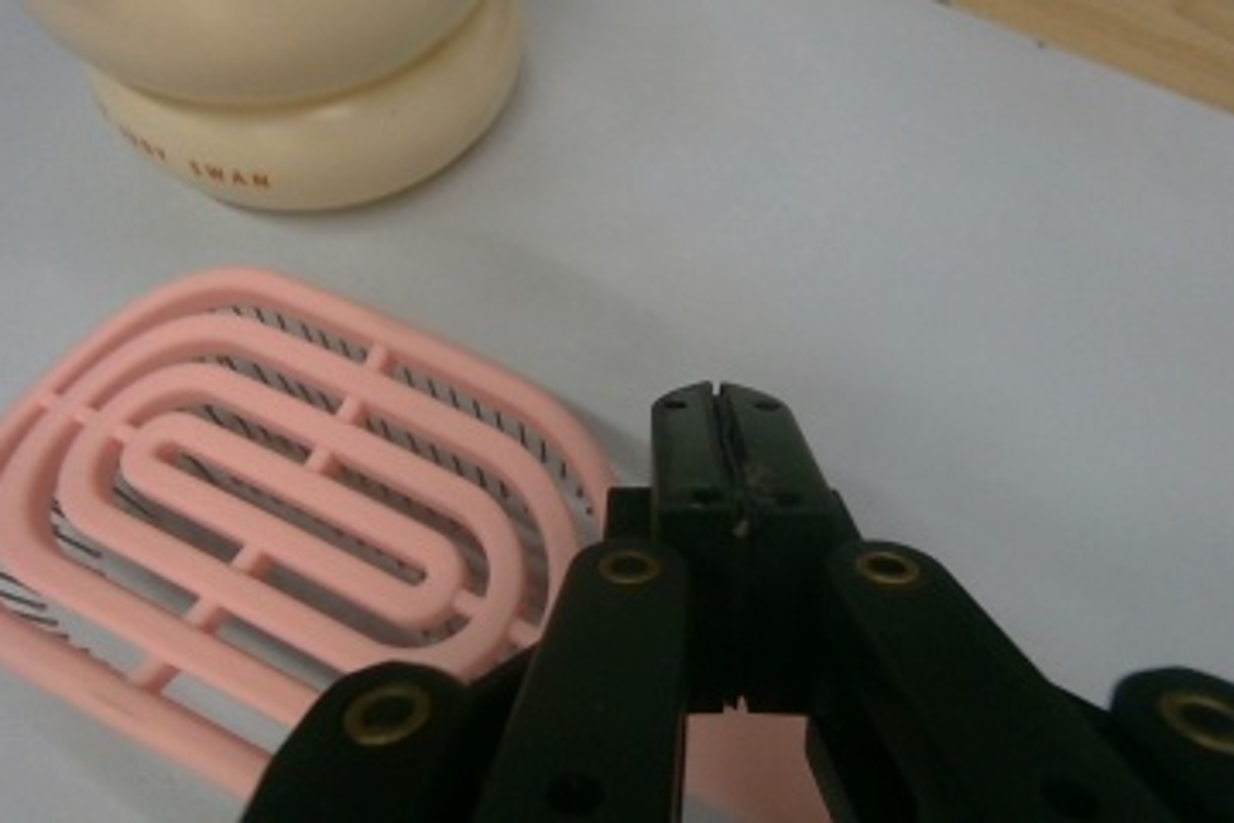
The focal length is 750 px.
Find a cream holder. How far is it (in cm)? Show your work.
Location: (330, 152)
Endpoints: (146, 151), (511, 86)
Size in pixels = sqrt((511 - 146)^2 + (151 - 86)^2) = 371 px
Actual size ≈ 8.2 cm
Distance = focal length * actual size / size in pixels = 750 * 8.2 / 371 = 16.6 cm
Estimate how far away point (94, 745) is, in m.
0.131
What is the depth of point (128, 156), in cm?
18.7
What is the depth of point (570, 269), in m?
0.179
